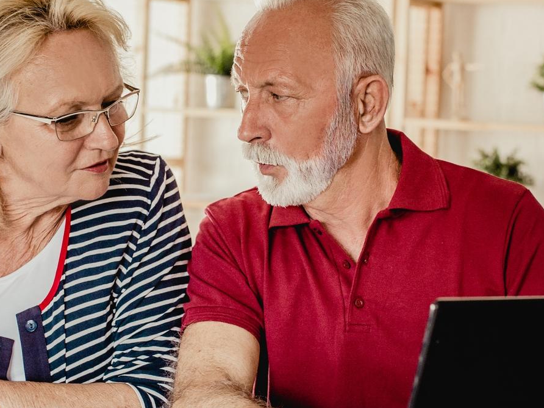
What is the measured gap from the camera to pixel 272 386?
1.97 metres

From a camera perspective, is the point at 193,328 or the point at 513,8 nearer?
the point at 193,328

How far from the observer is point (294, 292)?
6.43 ft

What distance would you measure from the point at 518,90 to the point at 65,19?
2697 mm

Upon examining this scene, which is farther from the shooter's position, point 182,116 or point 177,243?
point 182,116

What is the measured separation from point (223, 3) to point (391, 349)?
3.10 m

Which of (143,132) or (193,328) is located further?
(143,132)

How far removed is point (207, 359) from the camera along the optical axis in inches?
73.3

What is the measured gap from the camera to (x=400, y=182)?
6.59ft

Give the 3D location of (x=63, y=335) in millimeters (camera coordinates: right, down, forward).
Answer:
(-337, 212, 1955)

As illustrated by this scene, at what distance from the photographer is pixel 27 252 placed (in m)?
2.02

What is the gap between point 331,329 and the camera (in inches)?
76.5

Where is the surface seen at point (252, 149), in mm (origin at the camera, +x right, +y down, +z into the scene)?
(-32, -90, 2033)

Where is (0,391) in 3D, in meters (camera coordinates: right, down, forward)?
(-0.39, 0.27, 1.73)

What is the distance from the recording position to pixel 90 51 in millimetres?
1999

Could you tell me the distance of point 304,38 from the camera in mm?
2013

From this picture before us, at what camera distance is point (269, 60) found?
201 centimetres

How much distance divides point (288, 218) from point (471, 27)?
2.61 m

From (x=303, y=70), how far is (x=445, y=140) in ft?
8.16

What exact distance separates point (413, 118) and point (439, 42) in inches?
13.9

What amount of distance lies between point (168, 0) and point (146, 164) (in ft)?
8.91
